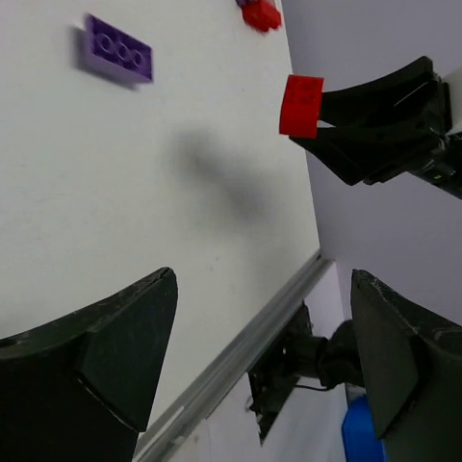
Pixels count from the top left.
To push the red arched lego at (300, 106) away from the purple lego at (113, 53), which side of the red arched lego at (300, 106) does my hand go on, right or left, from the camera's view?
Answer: Left
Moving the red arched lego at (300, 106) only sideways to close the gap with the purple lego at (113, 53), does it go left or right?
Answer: Left
